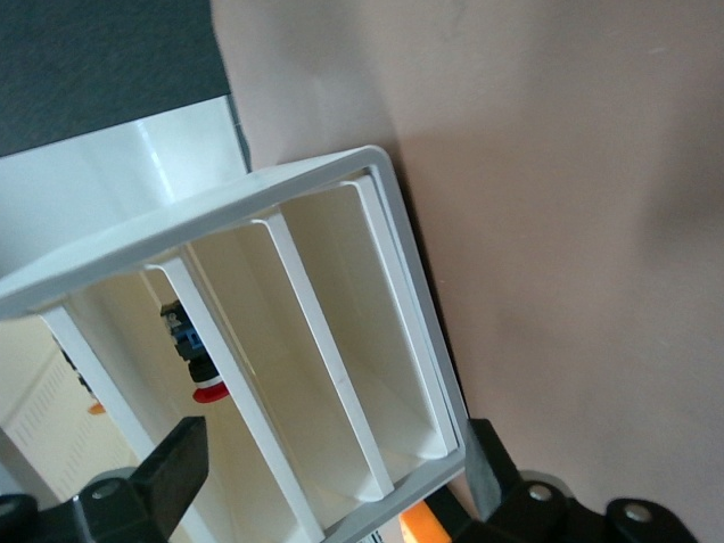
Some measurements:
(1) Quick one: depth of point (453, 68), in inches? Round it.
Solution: 9
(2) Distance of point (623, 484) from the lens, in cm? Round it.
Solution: 23
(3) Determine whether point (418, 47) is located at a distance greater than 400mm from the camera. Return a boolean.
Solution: False
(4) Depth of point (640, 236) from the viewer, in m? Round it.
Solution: 0.16
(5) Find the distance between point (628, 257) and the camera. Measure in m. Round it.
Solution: 0.17
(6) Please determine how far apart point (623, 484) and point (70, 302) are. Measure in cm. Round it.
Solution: 32
